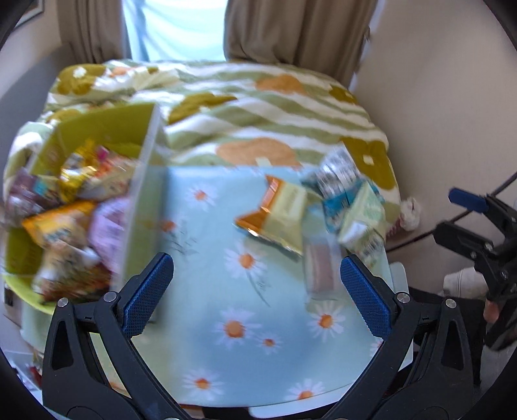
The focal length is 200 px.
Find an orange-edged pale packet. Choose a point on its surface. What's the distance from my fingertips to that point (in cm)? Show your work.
Where the fingertips would meet: at (257, 250), depth ≈ 13.1 cm
Orange-edged pale packet: at (278, 210), depth ≈ 26.5 cm
Ahead = object depth - fingertip depth = 26.5 - 13.1 = 13.4 cm
Right of the fingertips ≈ 2.8 cm
Down from the fingertips ≈ -1.9 cm
Straight-line distance = √(ahead² + right² + down²) = √(13.4² + 2.8² + (-1.9)²) = 13.8 cm
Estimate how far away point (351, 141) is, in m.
0.714
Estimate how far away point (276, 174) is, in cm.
36.9
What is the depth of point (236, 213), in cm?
31.4
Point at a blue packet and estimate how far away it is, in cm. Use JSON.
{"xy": [336, 204], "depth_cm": 30.5}
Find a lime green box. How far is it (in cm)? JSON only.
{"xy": [107, 126], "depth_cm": 26.2}
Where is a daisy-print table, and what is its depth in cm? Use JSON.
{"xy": [226, 291], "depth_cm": 25.0}
